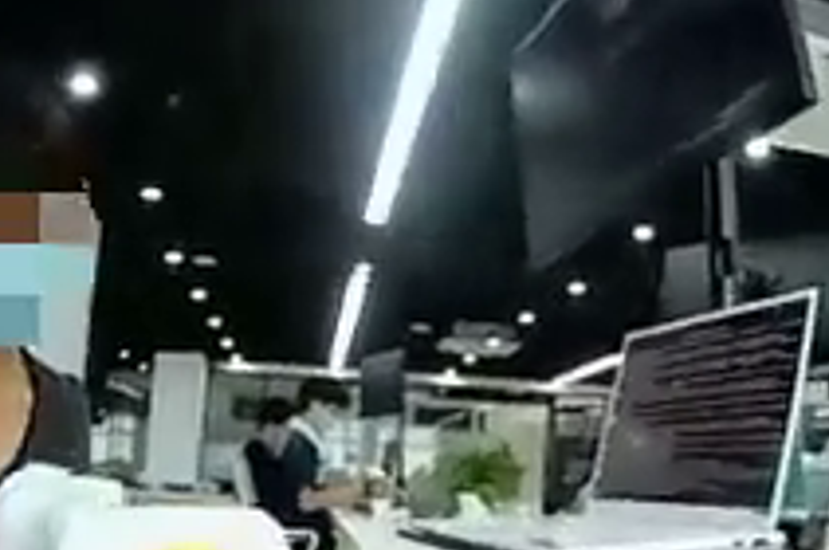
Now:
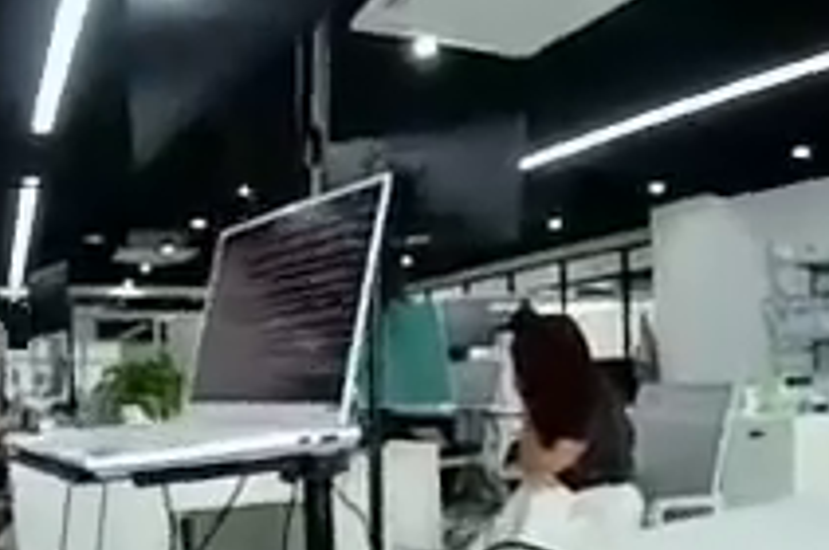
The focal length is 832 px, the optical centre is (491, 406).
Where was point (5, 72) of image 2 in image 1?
[336, 162]
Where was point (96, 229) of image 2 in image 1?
[423, 319]
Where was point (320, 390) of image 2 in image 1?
[742, 495]
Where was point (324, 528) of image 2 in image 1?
out of view
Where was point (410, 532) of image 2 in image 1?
out of view
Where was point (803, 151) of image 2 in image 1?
out of view
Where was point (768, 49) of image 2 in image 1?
out of view
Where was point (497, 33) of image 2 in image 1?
out of view
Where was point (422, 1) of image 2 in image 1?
hidden
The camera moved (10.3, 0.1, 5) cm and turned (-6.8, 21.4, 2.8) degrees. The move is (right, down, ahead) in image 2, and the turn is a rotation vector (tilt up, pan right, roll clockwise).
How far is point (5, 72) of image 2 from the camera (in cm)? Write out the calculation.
In image 1: (336, 162)
Lens distortion: too large to triangulate
Depth ≈ 388.7 cm
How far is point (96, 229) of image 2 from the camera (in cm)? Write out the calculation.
In image 1: (423, 319)
Lens distortion: too large to triangulate
Depth ≈ 583.5 cm
